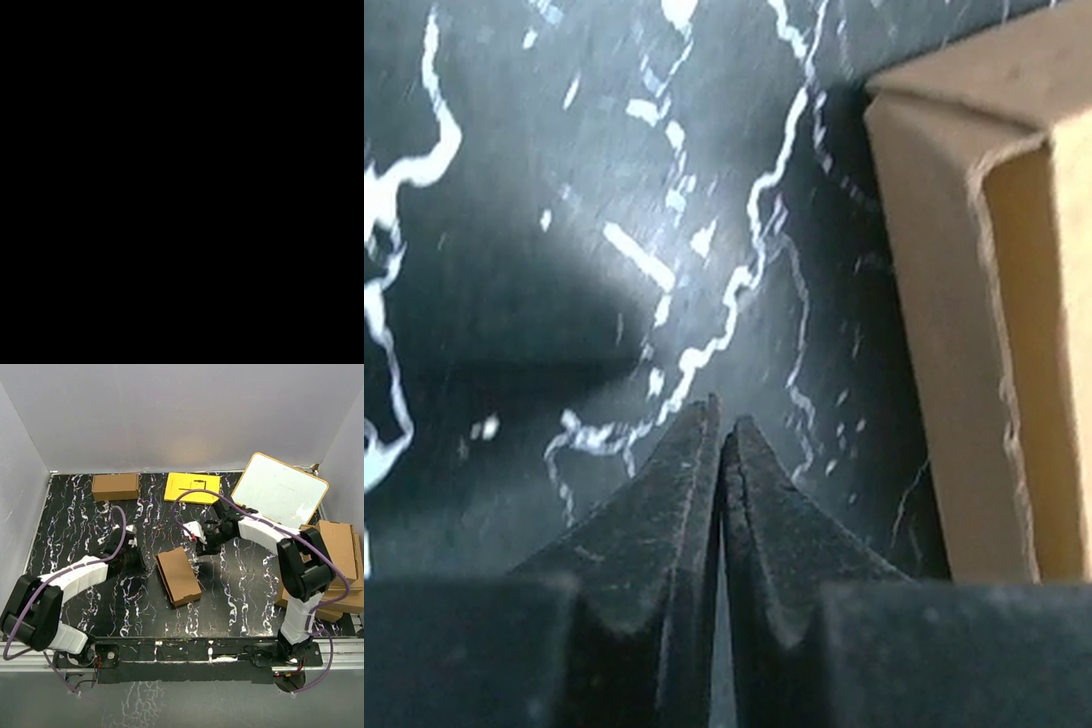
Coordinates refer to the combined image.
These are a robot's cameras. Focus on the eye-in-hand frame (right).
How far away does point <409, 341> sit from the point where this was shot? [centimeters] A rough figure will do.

15 centimeters

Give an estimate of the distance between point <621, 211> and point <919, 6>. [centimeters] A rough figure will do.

7 centimeters

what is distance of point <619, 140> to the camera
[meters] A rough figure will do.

0.15 meters

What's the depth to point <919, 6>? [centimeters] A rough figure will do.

16 centimeters

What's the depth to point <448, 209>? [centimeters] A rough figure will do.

14 centimeters

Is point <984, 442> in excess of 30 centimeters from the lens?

no

